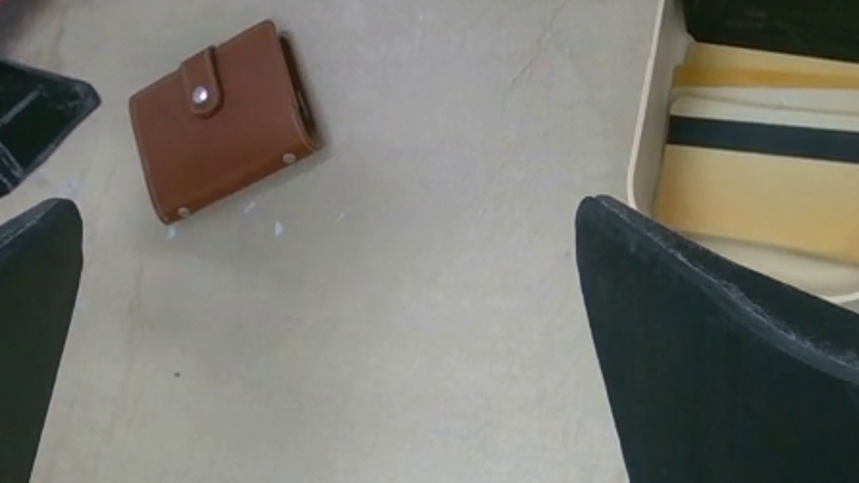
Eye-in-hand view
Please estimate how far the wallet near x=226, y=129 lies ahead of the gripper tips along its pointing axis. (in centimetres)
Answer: approximately 20 centimeters
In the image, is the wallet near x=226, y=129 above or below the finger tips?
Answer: above
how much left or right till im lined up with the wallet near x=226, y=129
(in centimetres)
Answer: left by 6 centimeters
